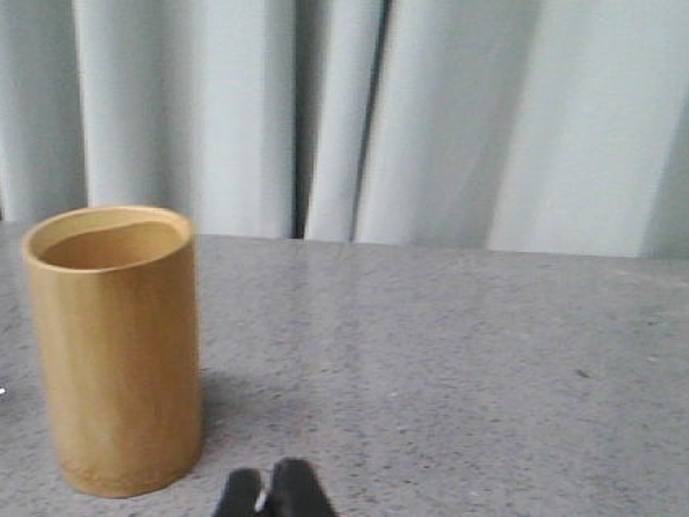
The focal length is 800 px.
physical length of the tan bamboo holder (centimetres): 14.8
width across the tan bamboo holder (centimetres): 7.4
